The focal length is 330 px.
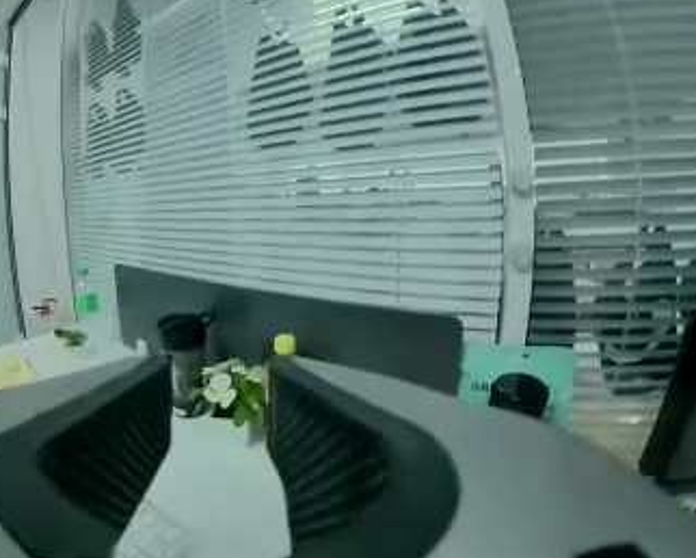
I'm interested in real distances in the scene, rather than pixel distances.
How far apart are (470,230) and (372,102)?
24.3 cm

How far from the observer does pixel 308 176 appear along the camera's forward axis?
1.817ft

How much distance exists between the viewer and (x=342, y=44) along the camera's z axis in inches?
18.52

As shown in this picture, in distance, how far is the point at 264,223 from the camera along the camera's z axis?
603mm

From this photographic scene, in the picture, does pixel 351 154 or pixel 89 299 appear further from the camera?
pixel 89 299

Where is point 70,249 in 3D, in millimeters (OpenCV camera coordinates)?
(-907, -48, 835)

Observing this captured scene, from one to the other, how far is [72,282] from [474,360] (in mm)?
1154

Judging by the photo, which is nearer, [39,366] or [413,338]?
[413,338]

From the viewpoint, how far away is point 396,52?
0.451 meters

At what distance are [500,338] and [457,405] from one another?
429 millimetres

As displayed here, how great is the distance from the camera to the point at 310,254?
584mm

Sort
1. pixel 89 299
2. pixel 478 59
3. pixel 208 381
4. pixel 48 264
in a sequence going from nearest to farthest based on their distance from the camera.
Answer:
1. pixel 478 59
2. pixel 208 381
3. pixel 89 299
4. pixel 48 264

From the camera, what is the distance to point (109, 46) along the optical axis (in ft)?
2.027

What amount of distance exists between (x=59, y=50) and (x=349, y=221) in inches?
44.92

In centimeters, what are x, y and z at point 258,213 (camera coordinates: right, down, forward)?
(-16.7, -12.2, 60.1)

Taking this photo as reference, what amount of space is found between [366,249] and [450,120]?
0.236m

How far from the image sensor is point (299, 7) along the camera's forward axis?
466 mm

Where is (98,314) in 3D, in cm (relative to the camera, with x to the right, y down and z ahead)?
(-64.8, 13.5, 72.6)

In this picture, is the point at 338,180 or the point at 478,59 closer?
the point at 478,59

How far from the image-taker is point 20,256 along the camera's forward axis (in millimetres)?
1141

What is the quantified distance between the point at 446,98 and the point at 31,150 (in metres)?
1.653

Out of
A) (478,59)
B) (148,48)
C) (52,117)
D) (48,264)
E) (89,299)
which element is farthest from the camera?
(48,264)

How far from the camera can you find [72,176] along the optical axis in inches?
30.46
